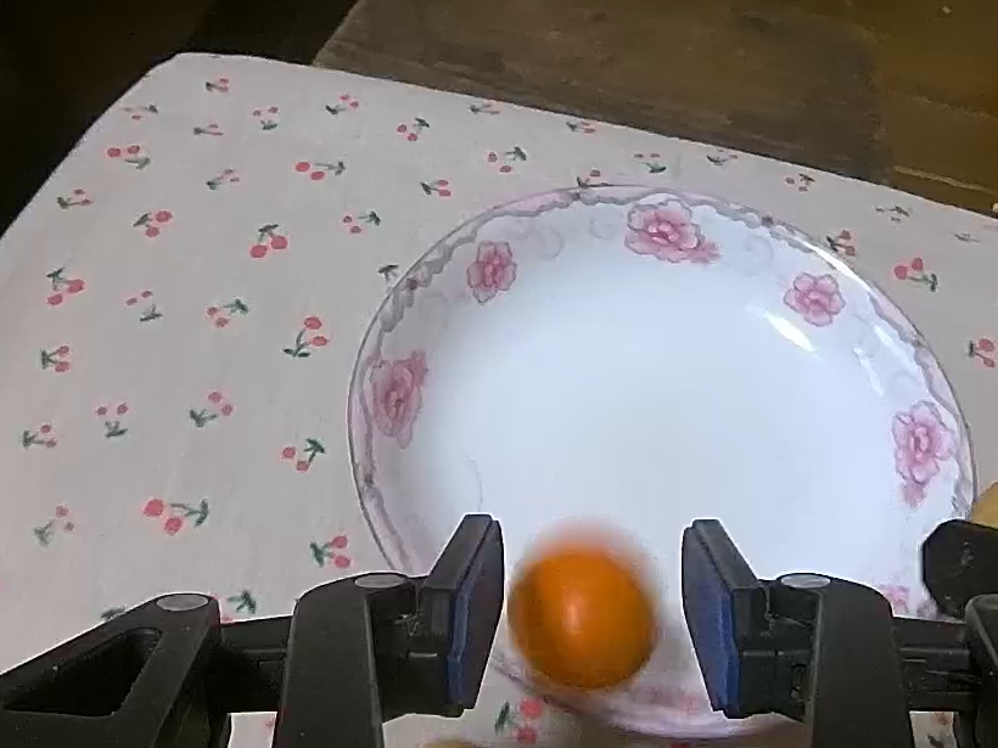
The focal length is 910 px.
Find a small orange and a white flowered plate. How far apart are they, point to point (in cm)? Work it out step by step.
Small orange: at (577, 605), depth ≈ 14.8 cm
White flowered plate: at (645, 363), depth ≈ 30.1 cm
Difference in the image plane ≈ 4.0 cm
Depth difference = 30.1 − 14.8 = 15.3 cm
Straight-line distance = √(difference in the image plane² + depth difference²) = √(4.0² + 15.3²) = 15.8 cm
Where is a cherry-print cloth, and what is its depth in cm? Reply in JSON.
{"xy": [117, 419], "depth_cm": 25.8}
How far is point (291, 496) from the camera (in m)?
0.26
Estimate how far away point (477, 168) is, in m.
0.36
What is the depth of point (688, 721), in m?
0.20
